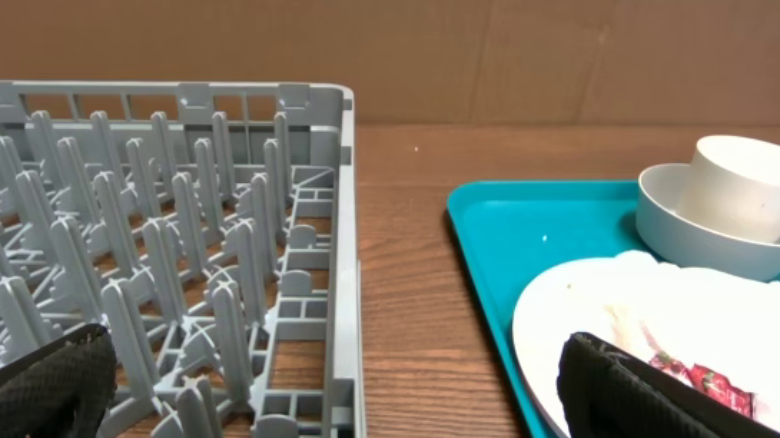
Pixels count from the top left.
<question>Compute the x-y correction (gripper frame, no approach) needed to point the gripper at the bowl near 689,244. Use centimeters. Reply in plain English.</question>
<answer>The sideways and vertical offset from the gripper's axis to the bowl near 689,244 is 26.1 cm right and 11.8 cm down.</answer>
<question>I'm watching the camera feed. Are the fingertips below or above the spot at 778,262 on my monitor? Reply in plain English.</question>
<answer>In the photo, the fingertips are below the spot at 778,262.</answer>
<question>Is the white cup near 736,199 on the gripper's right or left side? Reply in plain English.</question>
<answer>To bring the tool in line with the white cup near 736,199, nudge it right.</answer>
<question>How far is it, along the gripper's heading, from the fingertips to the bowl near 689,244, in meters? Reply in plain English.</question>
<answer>The forward distance from the fingertips along the gripper's pointing direction to the bowl near 689,244 is 0.219 m.</answer>
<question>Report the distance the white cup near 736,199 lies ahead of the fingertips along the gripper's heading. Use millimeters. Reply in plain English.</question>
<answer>Only counting the approach direction, the white cup near 736,199 is forward of the fingertip plane by 212 mm.</answer>
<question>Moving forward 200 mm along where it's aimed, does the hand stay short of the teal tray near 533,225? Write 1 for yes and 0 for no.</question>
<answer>1</answer>
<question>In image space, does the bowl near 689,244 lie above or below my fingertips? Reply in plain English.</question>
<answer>In the image, the bowl near 689,244 is above the fingertips.</answer>
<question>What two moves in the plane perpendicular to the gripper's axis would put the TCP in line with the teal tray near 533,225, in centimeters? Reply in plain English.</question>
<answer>To center the teal tray near 533,225 on the tool axis, the gripper moves 17.2 cm right and 14.1 cm down.</answer>
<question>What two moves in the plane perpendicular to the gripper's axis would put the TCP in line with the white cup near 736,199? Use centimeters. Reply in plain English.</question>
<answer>To center the white cup near 736,199 on the tool axis, the gripper moves 27.5 cm right and 7.6 cm down.</answer>
